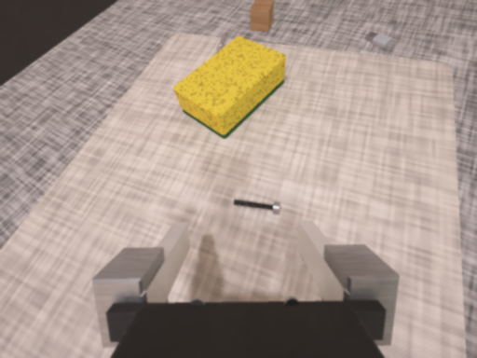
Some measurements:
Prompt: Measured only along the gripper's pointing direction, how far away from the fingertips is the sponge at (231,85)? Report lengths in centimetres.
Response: Around 10.5 cm forward.

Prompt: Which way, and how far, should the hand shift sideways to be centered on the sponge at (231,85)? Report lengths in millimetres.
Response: About 12 mm left, I think.

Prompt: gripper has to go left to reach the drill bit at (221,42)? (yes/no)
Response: Yes

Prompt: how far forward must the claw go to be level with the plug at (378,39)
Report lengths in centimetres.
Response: Still 17.9 cm.

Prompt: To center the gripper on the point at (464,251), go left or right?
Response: Looks like right.

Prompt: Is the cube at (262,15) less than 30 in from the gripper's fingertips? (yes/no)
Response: Yes

